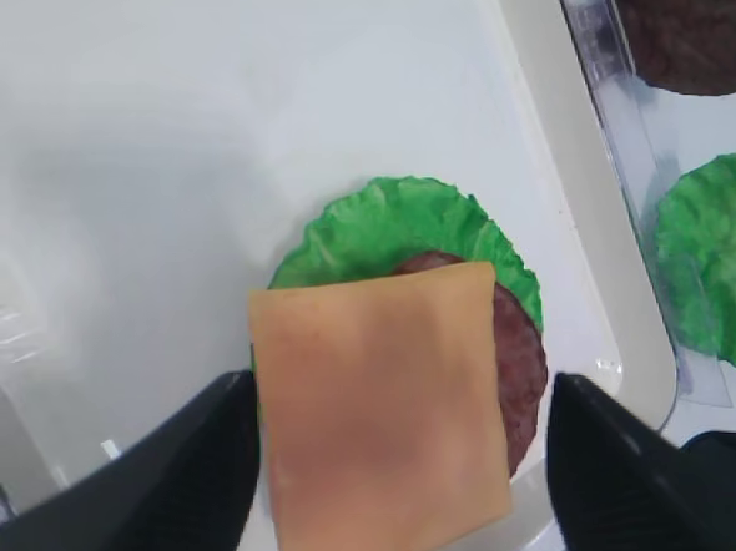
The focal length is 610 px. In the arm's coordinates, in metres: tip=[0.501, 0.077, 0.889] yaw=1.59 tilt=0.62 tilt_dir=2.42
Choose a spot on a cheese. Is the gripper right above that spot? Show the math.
Cheese: at (381, 414)
Where the gripper would land: (333, 375)
Error right in the image ≈ 0.013 m
Error up in the image ≈ -0.011 m
Image right, in the arm's axes = (cos(yaw), sin(yaw)) = (cos(1.59), sin(1.59)) = (-0.019, 1.000)
Image up, in the arm's axes = (-sin(yaw), cos(yaw)) = (-1.000, -0.019)
Move = error right × image right + error up × image up = 0.013 × (-0.019, 1.000) + (-0.011) × (-1.000, -0.019) = (0.011, 0.013) m
Goal = tip + move = (0.501, 0.077) + (0.011, 0.013) = (0.512, 0.090) m
Distance to move = √(0.011² + 0.013²) = 0.017 m
Lined up (within 0.02 m)? 0.017 < 0.02, so yes
